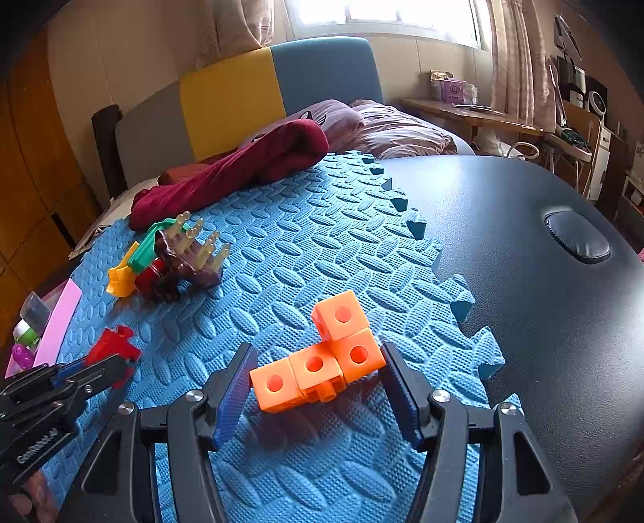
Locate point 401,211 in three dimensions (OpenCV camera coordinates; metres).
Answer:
(0.082, -0.066, 0.220)

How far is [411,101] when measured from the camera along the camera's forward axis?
803 mm

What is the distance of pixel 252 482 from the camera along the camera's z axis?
8.7 centimetres

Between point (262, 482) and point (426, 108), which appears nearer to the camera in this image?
point (262, 482)

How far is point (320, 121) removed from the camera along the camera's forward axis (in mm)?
516

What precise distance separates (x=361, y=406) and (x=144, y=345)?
163 millimetres

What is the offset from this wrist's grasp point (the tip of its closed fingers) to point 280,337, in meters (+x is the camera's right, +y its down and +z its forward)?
(-0.022, -0.003, 0.015)

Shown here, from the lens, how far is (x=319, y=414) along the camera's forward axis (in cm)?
10.9

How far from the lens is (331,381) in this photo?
0.099m

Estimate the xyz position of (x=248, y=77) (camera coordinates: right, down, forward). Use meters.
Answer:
(-0.238, -0.721, 0.632)

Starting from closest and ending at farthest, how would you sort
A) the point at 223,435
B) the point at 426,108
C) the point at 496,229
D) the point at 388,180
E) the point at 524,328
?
the point at 223,435
the point at 524,328
the point at 496,229
the point at 388,180
the point at 426,108

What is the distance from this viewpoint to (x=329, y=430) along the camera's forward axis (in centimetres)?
10.3

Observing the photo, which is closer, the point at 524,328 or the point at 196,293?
the point at 524,328

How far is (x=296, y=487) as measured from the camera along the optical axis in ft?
0.274

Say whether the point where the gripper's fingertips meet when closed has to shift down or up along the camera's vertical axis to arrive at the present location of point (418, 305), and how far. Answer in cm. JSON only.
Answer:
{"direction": "up", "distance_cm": 2.1}

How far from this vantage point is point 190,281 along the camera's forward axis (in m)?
0.156

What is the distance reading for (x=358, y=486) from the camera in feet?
0.264

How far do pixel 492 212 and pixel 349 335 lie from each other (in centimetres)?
25.0

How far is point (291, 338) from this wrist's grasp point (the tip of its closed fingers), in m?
0.021

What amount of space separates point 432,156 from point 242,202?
335 mm

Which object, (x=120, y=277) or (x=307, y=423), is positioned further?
(x=120, y=277)

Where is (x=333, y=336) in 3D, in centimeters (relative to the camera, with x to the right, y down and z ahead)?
(0.8, 2.4, 10.6)

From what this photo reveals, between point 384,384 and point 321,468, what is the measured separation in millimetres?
49

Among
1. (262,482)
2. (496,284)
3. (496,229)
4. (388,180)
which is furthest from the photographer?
(388,180)

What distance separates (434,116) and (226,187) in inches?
33.36

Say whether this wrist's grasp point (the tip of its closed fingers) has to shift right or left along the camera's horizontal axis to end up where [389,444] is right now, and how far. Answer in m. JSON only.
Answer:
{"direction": "right", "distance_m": 0.033}

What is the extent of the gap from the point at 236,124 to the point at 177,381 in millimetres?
882
